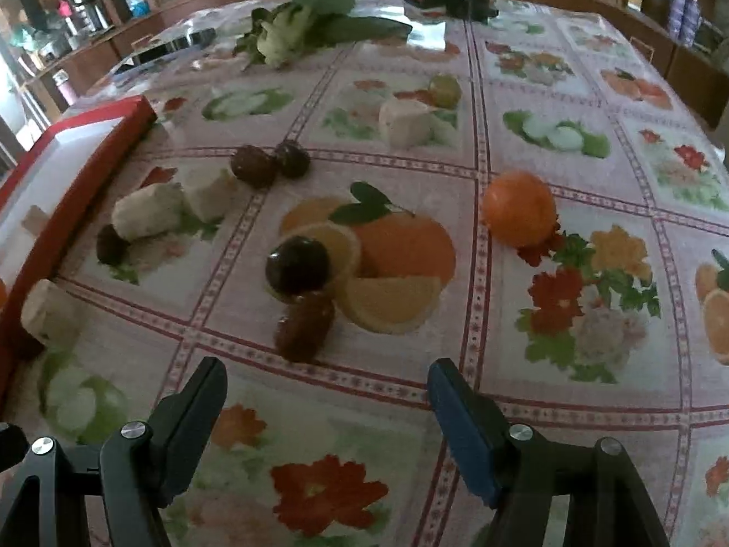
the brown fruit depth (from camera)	5 inches
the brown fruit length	1 inch
